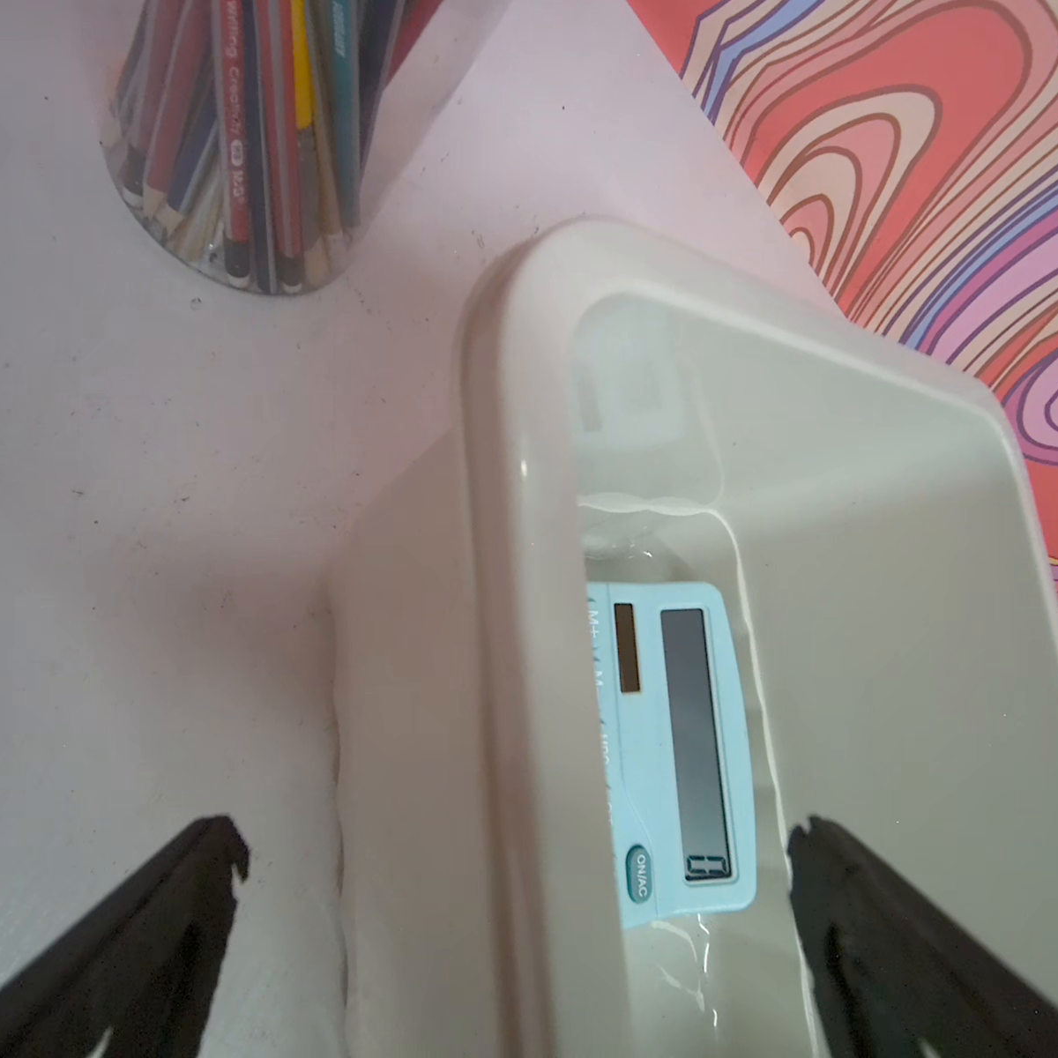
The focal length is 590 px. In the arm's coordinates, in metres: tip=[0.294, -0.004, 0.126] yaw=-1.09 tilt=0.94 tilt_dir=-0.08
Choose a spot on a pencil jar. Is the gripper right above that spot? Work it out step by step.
Pencil jar: at (250, 82)
Spot straight below the gripper: (510, 853)
Gap right in the image ~ -0.048 m
Gap up in the image ~ 0.161 m
Image right, in the arm's axes = (cos(yaw), sin(yaw)) = (cos(-1.09), sin(-1.09)) = (0.462, -0.887)
Image up, in the arm's axes = (-sin(yaw), cos(yaw)) = (0.887, 0.462)
Move = gap right * image right + gap up * image up = -0.048 * (0.462, -0.887) + 0.161 * (0.887, 0.462) = (0.121, 0.117) m
New position = tip + move = (0.294, -0.004) + (0.121, 0.117) = (0.415, 0.113) m
Length of the move = sqrt(0.121**2 + 0.117**2) = 0.168 m
Lined up (within 0.02 m)? 0.168 >= 0.02, so no
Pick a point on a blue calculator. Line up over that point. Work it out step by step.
Blue calculator: at (667, 674)
Spot straight below the gripper: (510, 853)
Gap right in the image ~ 0.120 m
Gap up in the image ~ 0.031 m
Image right, in the arm's axes = (cos(yaw), sin(yaw)) = (cos(-1.09), sin(-1.09)) = (0.462, -0.887)
Image up, in the arm's axes = (-sin(yaw), cos(yaw)) = (0.887, 0.462)
Move = gap right * image right + gap up * image up = 0.120 * (0.462, -0.887) + 0.031 * (0.887, 0.462) = (0.083, -0.092) m
New position = tip + move = (0.294, -0.004) + (0.083, -0.092) = (0.377, -0.096) m
Length of the move = sqrt(0.083**2 + (-0.092)**2) = 0.124 m
Lined up before moving (within 0.02 m)? 0.124 >= 0.02, so no
